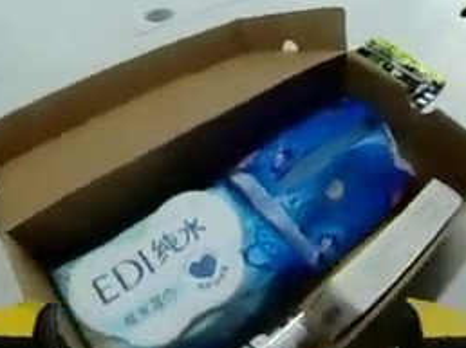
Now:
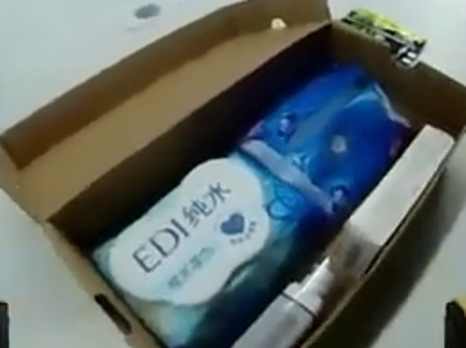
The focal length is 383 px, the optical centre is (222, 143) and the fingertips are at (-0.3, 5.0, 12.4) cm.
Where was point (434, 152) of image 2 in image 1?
[438, 211]
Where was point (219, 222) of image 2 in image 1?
[189, 262]
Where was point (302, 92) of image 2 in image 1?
[305, 125]
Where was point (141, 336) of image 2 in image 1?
out of view
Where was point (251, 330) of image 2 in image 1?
out of view
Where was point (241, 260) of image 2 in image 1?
[206, 307]
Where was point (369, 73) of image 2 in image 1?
[380, 112]
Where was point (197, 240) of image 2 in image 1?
[162, 278]
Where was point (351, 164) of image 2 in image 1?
[345, 212]
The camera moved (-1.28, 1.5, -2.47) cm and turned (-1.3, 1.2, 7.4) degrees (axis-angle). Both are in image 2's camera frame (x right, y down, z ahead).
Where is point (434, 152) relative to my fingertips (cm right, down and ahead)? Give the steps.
Same point in image 1: (438, 211)
Lens distortion: too large to triangulate
Depth ~ 25.2 cm
Right of the camera ~ 15.7 cm
Down from the camera ~ 0.6 cm
From the fingertips = (right, down, depth) - fingertips = (15.7, 0.6, 25.2) - (-0.3, 5.0, 12.4) = (16.0, -4.4, 12.8) cm
Between the fingers? no
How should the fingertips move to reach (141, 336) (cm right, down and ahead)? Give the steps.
Same point in image 1: out of view, so can't triangulate
Depth ~ 18.0 cm
Right of the camera ~ -4.2 cm
Down from the camera ~ 10.1 cm
From the fingertips = (right, down, depth) - fingertips = (-4.2, 10.1, 18.0) - (-0.3, 5.0, 12.4) = (-3.9, 5.1, 5.6) cm
Between the fingers? no
